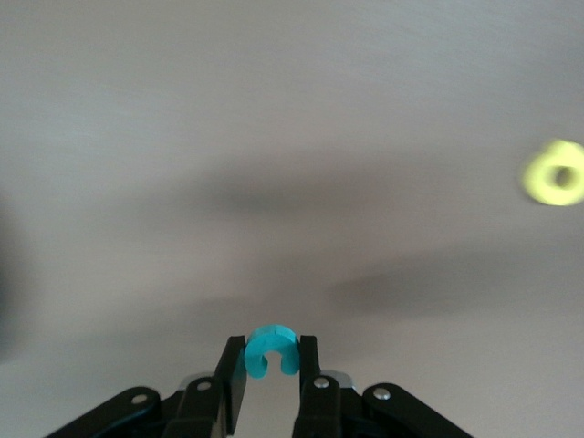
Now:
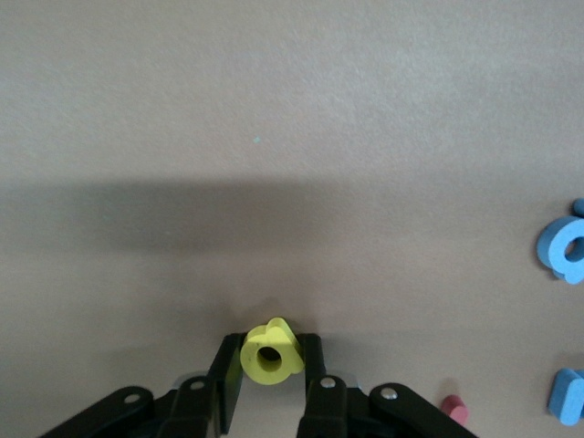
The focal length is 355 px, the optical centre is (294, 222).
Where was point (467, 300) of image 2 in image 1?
out of view
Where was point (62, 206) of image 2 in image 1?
[349, 82]
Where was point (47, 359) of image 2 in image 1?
[352, 224]
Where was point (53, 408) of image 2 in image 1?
[361, 267]
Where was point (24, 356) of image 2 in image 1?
[333, 226]
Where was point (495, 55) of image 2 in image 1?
out of view
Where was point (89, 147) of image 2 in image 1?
[367, 18]
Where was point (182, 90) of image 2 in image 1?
out of view
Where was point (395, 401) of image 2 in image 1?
on the gripper
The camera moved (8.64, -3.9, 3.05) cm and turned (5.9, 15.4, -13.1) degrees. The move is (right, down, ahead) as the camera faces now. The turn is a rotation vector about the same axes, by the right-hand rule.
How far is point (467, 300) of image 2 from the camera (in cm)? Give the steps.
Match in image 1: out of view, so can't triangulate
Estimated depth: about 15.6 cm
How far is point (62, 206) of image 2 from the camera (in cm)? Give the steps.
Match in image 1: (349, 82)
Lens distortion: small
Without the rotation = (349, 82) rotated by (-5.9, -15.4, 13.1) degrees = (278, 129)
Shift in x = 278 - 62 = 216 px
Pixels from centre = 278 - 294 = -16 px
Depth = (focal length * move right - pixels from centre * move ahead) / shift = (355 * 8.64 - (-16) * 3.05) / 216 = (3067.2 - (-48.8)) / 216 = 3116 / 216 = 14.4 cm
